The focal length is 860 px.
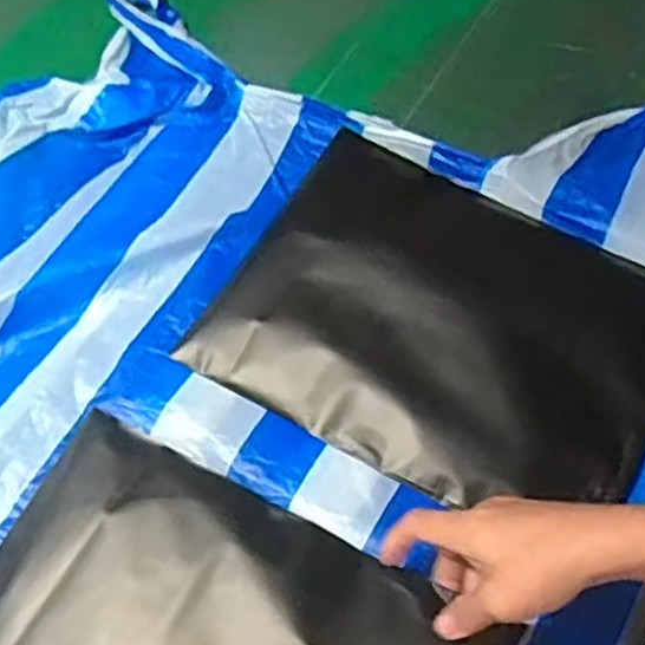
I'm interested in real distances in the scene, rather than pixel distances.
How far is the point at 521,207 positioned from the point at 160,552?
15.41 inches

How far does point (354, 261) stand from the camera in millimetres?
684

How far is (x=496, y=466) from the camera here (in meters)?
0.594

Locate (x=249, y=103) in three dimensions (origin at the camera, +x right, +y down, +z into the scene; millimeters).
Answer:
(-59, -185, 777)

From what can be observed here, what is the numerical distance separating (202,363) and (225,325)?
0.113 feet

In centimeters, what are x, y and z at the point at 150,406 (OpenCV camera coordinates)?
(-12.5, 6.5, 64.6)

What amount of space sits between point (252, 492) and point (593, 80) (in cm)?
49.2

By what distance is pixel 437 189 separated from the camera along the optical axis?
2.394ft

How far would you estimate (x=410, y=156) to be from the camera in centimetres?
74.4

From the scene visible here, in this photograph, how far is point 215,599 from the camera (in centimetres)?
55.2

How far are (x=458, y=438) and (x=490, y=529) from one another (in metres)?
0.136

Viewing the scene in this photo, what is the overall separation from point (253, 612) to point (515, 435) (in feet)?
0.723

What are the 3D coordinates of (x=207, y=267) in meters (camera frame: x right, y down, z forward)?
(-0.090, -0.041, 0.710)

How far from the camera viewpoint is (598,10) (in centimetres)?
83.0

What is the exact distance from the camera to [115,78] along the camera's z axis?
0.775 meters

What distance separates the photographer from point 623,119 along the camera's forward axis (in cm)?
75.9

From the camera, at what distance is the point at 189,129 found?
0.771 m

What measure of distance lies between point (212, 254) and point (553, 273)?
273 millimetres
